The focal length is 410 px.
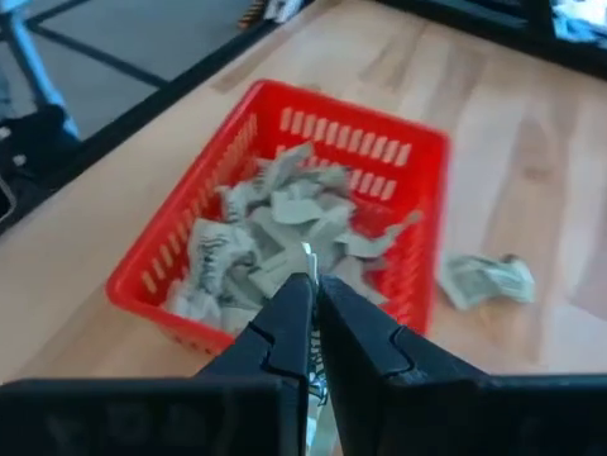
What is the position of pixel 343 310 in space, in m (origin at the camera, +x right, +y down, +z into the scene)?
(0.008, 0.017, 0.084)

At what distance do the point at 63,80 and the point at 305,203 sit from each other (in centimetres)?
175.0

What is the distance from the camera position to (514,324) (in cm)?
22.1

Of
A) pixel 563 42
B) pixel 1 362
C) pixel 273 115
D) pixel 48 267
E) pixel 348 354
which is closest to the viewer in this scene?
pixel 348 354

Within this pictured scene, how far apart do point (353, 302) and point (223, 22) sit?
2.213 meters

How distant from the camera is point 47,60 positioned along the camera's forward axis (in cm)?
164.1

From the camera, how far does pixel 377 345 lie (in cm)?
7.0

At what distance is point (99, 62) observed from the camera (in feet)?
5.471

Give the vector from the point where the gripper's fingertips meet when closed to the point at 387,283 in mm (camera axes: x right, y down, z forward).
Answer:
(35, 8, 91)

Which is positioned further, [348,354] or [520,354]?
[520,354]

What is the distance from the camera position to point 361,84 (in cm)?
34.7

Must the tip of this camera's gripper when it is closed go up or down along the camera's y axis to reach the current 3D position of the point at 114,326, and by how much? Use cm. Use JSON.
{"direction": "down", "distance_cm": 2.8}

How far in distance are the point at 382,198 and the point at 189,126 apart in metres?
0.142

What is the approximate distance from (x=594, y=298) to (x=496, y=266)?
6.3 cm

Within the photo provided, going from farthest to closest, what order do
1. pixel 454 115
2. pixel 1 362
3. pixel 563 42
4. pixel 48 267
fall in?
1. pixel 563 42
2. pixel 454 115
3. pixel 48 267
4. pixel 1 362

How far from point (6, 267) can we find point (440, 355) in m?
0.218

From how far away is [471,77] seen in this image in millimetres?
375

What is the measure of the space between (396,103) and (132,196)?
0.216 metres

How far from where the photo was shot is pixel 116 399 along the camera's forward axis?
0.108ft

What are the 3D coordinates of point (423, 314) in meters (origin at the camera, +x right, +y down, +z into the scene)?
(0.044, 0.032, 0.155)

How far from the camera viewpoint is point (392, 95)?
0.342 meters

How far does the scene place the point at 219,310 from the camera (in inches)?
6.48

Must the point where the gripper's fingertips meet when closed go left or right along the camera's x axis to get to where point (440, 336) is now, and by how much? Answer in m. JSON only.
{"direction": "right", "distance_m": 0.064}

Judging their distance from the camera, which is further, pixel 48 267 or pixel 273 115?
pixel 273 115

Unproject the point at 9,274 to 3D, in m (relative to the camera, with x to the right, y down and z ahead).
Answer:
(-0.148, 0.023, 0.199)

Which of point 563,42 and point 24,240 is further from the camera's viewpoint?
point 563,42

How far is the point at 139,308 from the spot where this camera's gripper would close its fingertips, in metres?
0.069
